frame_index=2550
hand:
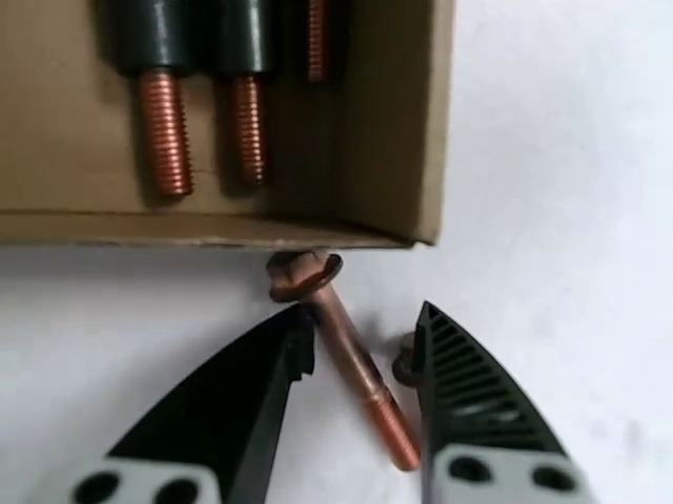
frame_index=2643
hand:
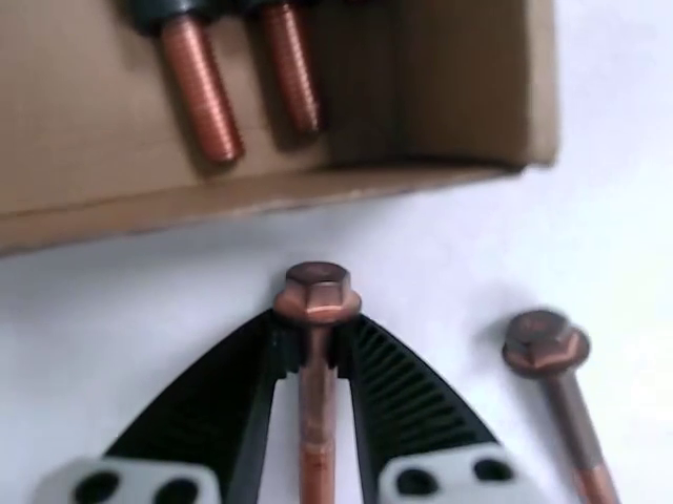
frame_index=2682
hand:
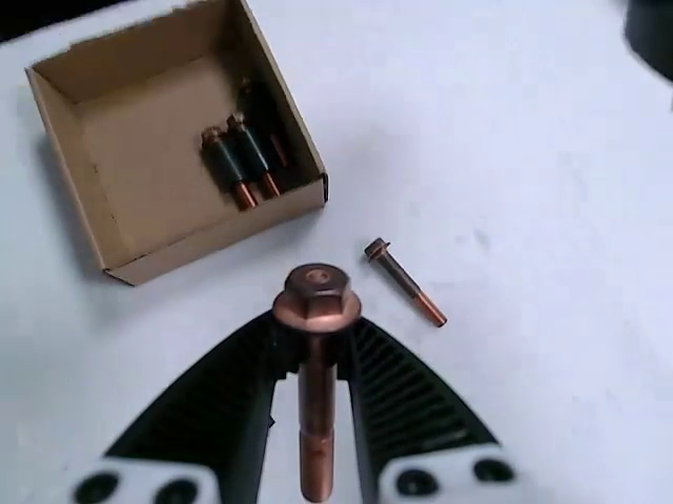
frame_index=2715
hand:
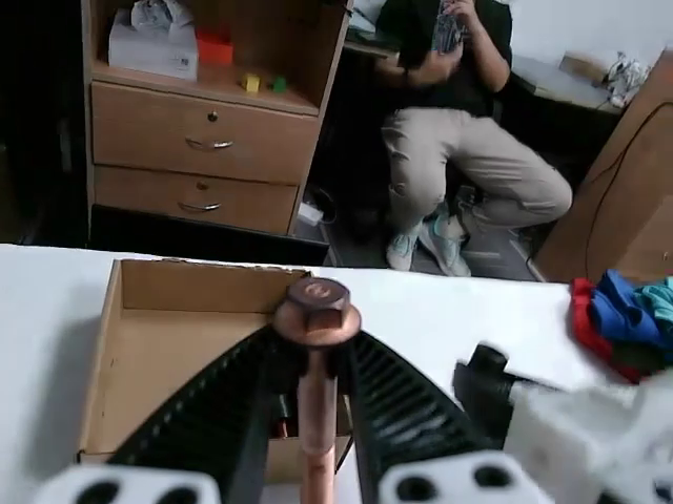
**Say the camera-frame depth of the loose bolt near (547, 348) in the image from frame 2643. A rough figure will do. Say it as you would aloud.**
twelve centimetres

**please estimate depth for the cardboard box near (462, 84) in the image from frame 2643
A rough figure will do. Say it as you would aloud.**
eight centimetres

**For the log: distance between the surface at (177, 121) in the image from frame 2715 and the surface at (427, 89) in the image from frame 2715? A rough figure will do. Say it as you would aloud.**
eighty-seven centimetres

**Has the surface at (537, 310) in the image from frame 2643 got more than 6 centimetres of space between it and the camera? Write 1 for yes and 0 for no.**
1

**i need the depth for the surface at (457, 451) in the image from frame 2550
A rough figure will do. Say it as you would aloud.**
seven centimetres

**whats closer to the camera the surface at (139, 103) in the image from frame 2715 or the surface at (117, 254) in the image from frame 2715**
the surface at (117, 254) in the image from frame 2715

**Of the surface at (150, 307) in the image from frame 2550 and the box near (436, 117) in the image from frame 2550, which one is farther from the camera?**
the surface at (150, 307) in the image from frame 2550

